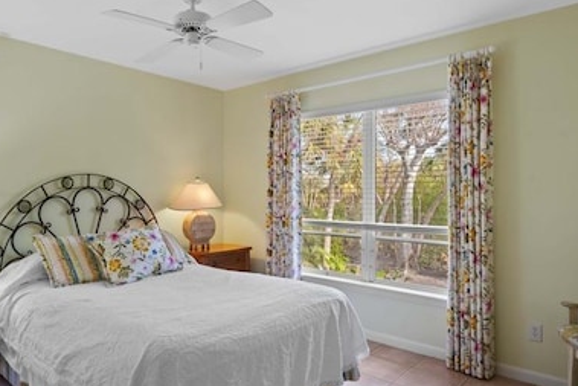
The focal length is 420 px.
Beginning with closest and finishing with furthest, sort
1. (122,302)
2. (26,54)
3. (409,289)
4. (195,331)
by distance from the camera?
(195,331) < (122,302) < (26,54) < (409,289)

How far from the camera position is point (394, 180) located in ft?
12.5

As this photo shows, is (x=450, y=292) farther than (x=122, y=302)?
Yes

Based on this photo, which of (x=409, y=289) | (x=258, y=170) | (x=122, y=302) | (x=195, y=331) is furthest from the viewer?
(x=258, y=170)

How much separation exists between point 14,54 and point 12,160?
837 mm

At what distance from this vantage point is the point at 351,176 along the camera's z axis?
4029 mm

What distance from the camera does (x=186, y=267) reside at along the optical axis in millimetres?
3299

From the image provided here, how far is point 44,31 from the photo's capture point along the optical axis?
9.57 ft

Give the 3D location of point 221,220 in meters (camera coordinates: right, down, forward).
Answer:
(-0.82, 0.32, 4.85)

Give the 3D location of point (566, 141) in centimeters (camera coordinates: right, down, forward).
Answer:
(177, -34, 304)

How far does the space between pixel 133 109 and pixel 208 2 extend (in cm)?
164

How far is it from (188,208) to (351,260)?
164 centimetres

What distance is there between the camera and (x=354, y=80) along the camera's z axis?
388 cm

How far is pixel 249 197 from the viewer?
4619 millimetres

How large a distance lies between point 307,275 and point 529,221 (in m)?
1.93

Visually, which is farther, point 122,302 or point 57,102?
point 57,102

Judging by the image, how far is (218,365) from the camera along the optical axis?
1834mm

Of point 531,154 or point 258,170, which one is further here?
point 258,170

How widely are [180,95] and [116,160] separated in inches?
41.9

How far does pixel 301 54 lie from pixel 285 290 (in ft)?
7.06

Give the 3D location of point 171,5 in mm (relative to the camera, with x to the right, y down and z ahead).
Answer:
(-772, -1214, 2629)

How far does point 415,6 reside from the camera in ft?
9.57

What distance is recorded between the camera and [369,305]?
3.89 m
